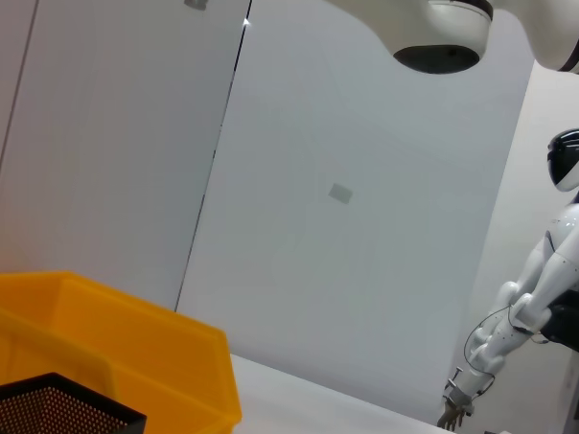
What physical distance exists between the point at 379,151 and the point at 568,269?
1.300 m

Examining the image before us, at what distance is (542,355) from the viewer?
2.498m

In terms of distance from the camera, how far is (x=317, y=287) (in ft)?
2.716

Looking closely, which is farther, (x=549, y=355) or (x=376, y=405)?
(x=549, y=355)

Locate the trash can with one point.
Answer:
(115, 358)

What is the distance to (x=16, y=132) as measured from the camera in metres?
0.485

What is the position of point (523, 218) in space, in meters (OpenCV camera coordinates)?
(1.003, 0.008, 2.537)

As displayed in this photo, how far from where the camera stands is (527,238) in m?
2.533

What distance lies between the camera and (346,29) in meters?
0.817

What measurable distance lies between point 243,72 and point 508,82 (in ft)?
1.188

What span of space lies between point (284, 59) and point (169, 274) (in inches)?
13.62

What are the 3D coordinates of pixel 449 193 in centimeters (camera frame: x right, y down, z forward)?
(21.4, -3.2, 78.9)

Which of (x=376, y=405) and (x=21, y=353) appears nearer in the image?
(x=21, y=353)

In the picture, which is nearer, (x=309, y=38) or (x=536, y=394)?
(x=309, y=38)

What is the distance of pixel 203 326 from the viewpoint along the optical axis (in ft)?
1.609

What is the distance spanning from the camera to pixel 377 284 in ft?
2.658

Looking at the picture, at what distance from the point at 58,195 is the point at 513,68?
0.582m

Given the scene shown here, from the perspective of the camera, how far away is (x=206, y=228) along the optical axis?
86.3 cm
